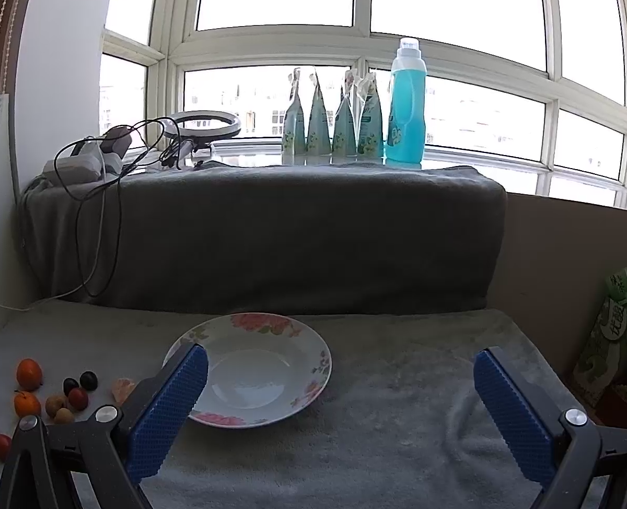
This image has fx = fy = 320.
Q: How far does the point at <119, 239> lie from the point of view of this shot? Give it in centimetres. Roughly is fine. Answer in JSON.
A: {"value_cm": 42}
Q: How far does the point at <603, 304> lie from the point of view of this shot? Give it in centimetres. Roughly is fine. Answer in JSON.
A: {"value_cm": 48}
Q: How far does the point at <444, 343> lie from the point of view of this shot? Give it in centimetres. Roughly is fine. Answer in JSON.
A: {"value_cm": 38}
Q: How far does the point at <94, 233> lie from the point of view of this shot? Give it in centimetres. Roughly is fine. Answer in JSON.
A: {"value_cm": 42}
